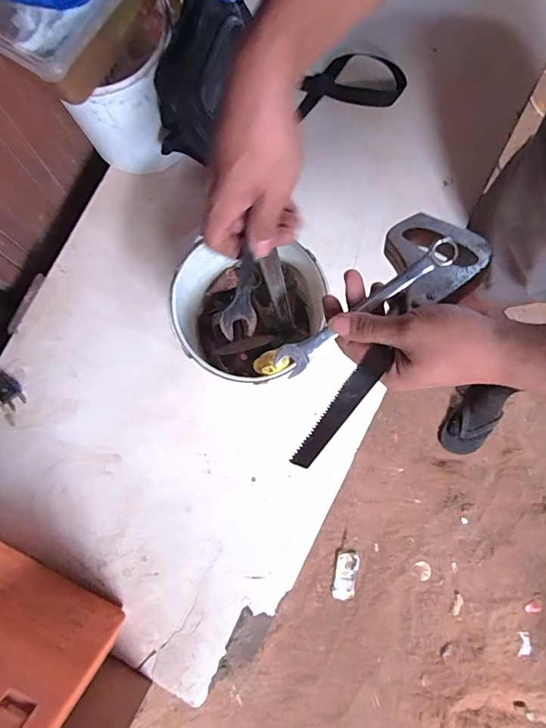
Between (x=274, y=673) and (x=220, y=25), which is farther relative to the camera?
(x=274, y=673)

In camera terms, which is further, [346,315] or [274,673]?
[274,673]

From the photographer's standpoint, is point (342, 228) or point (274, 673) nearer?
point (342, 228)

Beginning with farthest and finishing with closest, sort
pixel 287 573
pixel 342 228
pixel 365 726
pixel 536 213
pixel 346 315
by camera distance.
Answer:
pixel 365 726 > pixel 342 228 > pixel 287 573 > pixel 536 213 > pixel 346 315

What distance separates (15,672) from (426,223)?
2.041 feet

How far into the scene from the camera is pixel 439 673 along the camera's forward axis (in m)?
1.104

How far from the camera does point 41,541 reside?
62.2 cm

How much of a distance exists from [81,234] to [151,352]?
8.62 inches

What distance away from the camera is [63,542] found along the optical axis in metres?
0.625

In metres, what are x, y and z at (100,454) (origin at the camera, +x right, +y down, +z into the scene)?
(-0.256, 0.135, 0.641)

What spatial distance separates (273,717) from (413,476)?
713mm

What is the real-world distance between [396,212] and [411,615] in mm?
1027

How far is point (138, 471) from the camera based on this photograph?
64.3cm

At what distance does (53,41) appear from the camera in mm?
453

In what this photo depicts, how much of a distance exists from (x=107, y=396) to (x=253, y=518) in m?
0.286

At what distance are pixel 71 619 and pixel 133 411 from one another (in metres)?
0.276

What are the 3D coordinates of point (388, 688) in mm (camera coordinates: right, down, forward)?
(300, 843, 1121)

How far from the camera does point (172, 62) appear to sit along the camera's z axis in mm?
520

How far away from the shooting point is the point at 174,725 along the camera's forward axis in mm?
1082

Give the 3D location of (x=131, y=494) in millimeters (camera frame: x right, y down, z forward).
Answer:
(-210, 193, 638)

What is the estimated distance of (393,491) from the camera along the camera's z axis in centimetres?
118.2

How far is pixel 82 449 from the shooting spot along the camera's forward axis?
642mm

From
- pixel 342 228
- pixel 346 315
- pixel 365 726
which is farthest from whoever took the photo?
pixel 365 726
